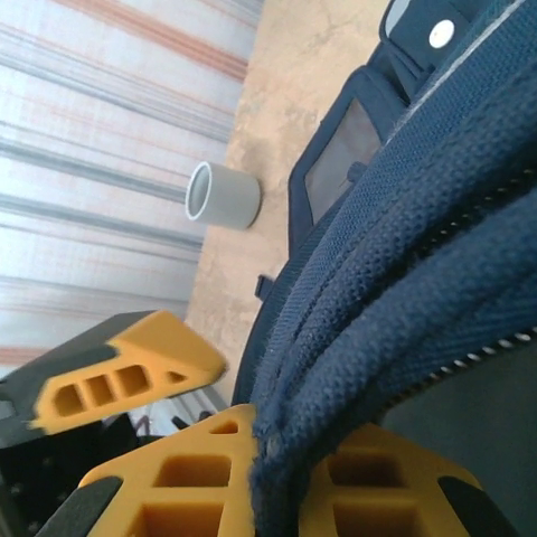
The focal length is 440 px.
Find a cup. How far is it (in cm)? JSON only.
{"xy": [220, 195], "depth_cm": 52.3}
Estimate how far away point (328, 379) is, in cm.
5.8
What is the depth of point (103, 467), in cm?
6.6
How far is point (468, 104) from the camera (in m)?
0.063
